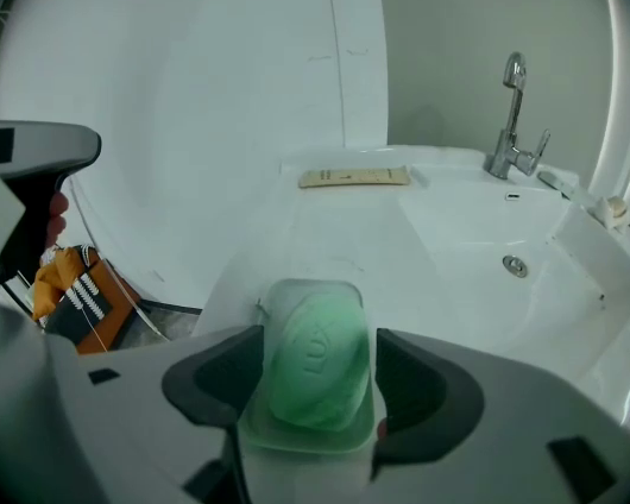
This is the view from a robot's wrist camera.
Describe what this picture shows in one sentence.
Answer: A gripper's jaws are positioned around a bar of soap in a dish on a white bathroom counter, with a sink and a chrome faucet to the right.
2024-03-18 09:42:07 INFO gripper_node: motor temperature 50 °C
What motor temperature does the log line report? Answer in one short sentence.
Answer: The log reports a motor temperature of 50 °C.
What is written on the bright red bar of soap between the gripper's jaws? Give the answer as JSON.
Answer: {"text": "LUX", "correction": "The soap is green, not bright red."}
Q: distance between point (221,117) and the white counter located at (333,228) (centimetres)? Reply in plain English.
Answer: ~36.2cm
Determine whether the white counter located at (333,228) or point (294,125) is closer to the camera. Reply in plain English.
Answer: The nearer one is the white counter located at (333,228).
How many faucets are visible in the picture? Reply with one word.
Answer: One
